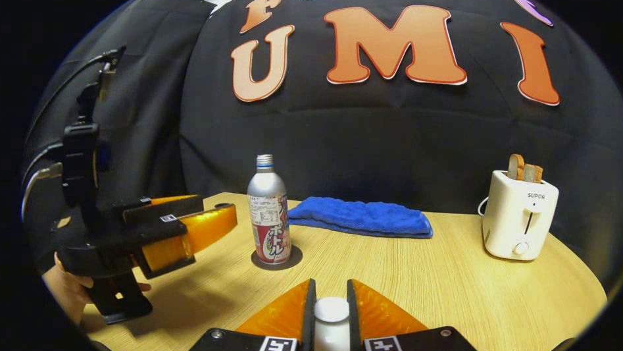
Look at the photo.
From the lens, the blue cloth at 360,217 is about 46.8 centimeters away.
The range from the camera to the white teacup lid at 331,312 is 10.3 centimeters.
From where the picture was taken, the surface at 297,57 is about 58.1 centimeters away.
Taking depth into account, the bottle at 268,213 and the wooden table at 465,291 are 32.5 centimeters apart.
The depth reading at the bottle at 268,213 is 29.8 centimeters.
